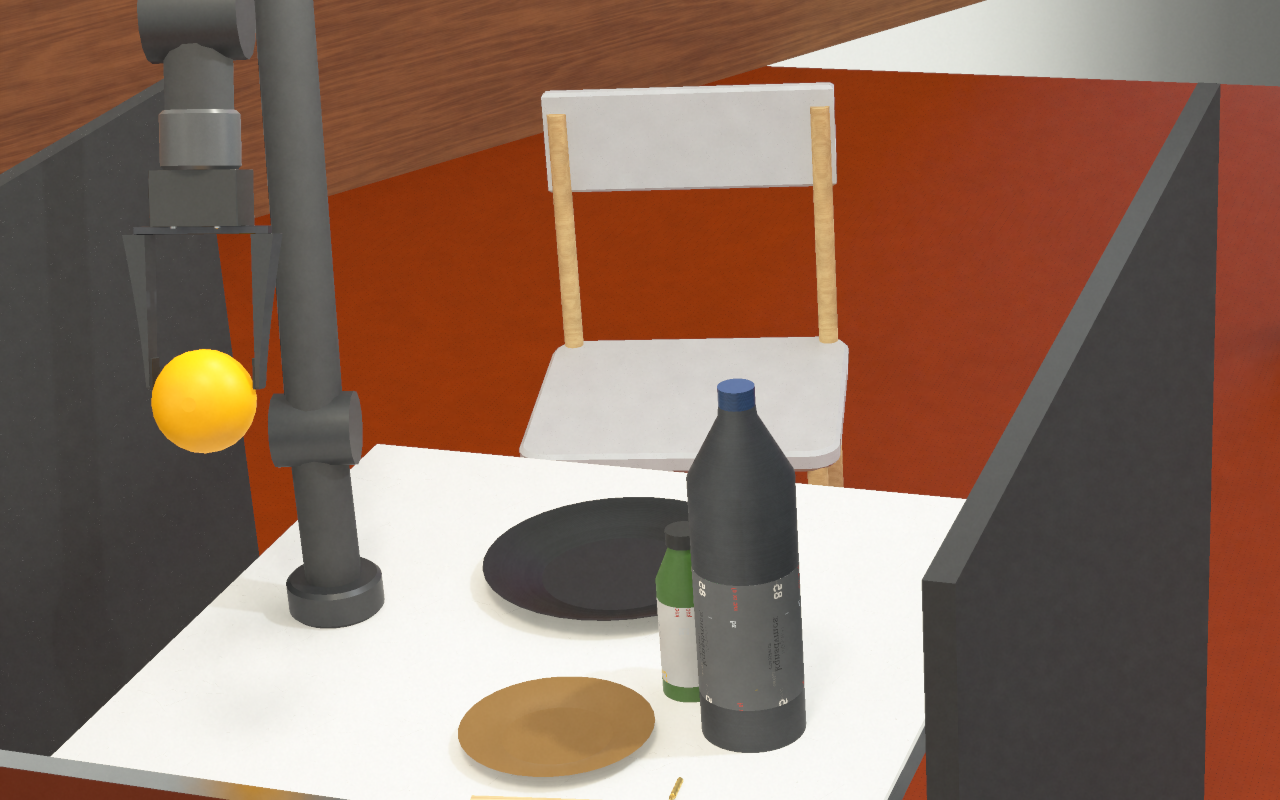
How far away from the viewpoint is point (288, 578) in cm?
249.0

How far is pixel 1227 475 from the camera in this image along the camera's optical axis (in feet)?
14.823

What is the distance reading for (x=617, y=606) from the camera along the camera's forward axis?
2460 millimetres

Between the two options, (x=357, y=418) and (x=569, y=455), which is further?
(x=569, y=455)

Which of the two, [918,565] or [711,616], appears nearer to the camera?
[711,616]

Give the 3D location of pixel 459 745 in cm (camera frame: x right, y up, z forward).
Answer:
(-15.2, -29.0, 225.6)

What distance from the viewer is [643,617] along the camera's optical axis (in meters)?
2.399

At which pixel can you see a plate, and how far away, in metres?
(585, 558), 2.555 metres

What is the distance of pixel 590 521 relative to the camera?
2.608 meters

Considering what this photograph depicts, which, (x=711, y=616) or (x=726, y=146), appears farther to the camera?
(x=726, y=146)

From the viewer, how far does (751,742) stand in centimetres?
221.0

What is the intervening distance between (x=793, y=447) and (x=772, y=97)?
0.536 metres

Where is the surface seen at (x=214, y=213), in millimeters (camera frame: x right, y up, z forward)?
(-315, 138, 1986)

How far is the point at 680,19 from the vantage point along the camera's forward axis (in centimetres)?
670.4

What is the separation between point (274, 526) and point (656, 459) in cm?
114.8

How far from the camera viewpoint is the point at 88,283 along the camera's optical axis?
259.3 centimetres

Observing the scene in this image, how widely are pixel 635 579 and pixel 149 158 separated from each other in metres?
0.659

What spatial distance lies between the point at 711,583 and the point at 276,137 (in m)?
0.567
